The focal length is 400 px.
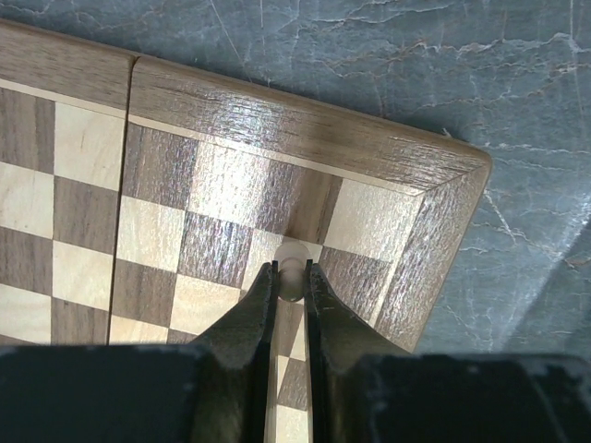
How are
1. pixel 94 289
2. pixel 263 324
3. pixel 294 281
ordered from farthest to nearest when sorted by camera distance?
pixel 94 289 → pixel 294 281 → pixel 263 324

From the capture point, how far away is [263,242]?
0.171 m

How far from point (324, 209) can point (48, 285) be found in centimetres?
13.5

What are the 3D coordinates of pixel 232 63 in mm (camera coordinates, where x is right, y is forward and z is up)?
(-27, 171, 68)

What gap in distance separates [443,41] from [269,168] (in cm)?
8.8

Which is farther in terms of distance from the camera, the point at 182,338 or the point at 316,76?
the point at 182,338

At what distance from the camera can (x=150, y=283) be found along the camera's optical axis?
0.182 m

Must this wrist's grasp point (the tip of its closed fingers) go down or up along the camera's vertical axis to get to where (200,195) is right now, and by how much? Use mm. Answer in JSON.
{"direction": "up", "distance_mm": 30}

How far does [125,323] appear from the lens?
191 mm

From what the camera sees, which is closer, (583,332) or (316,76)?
(316,76)

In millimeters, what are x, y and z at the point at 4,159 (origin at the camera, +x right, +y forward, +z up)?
(-123, 167, 26)

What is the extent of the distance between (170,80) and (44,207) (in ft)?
0.267

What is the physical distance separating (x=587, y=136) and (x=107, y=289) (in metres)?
0.225

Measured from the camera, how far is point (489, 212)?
18.5cm

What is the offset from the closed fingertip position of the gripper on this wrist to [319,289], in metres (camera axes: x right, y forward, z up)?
(0.008, -0.036, 0.000)

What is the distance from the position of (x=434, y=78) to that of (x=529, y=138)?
0.050 m

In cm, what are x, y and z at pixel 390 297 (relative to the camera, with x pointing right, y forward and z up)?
(4.2, 17.6, -3.4)

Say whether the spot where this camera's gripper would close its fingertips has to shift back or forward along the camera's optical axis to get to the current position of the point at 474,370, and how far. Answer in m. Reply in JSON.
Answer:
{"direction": "back", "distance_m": 0.117}

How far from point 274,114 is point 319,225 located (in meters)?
0.048

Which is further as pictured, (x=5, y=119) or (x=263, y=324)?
(x=5, y=119)

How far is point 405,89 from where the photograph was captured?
16.9 cm

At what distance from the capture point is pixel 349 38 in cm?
16.4

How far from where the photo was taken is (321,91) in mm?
172

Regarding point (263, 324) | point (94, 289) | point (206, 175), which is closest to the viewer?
point (263, 324)

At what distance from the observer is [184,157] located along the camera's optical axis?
161 mm

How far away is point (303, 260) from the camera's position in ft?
0.540

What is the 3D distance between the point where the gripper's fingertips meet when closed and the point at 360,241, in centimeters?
3.5
